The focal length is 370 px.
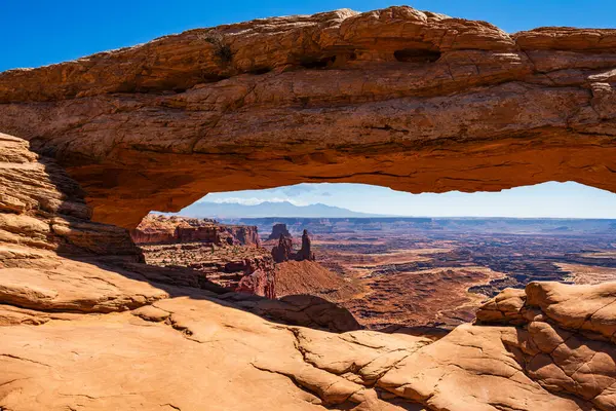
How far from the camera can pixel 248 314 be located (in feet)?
35.4

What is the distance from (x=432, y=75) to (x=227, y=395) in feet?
38.7

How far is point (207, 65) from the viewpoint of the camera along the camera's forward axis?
15.3 metres

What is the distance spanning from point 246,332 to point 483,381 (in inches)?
223

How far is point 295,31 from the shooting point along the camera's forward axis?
1416 centimetres

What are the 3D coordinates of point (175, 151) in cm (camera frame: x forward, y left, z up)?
(1466, 532, 216)

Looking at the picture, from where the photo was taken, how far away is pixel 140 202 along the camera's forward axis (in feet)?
68.3

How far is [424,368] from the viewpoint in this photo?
26.5ft

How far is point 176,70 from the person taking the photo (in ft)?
51.4

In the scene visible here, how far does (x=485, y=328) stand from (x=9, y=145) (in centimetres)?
1715

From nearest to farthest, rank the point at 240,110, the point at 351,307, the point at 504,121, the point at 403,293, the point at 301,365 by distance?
the point at 301,365 < the point at 504,121 < the point at 240,110 < the point at 351,307 < the point at 403,293

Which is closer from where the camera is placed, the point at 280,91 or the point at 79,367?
the point at 79,367

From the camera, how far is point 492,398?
728 centimetres

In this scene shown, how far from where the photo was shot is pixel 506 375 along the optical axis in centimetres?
777

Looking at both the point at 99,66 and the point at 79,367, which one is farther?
the point at 99,66

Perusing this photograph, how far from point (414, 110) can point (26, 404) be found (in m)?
12.5

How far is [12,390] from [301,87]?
11848 mm

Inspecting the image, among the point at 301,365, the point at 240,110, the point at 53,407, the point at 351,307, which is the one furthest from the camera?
the point at 351,307

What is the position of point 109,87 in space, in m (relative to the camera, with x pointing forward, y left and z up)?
(16.06, 8.71, 5.15)

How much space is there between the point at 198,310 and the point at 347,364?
4658 mm

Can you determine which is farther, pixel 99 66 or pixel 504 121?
pixel 99 66

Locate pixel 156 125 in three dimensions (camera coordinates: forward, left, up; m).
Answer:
(14.85, 6.14, 3.22)

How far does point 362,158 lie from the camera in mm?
14055
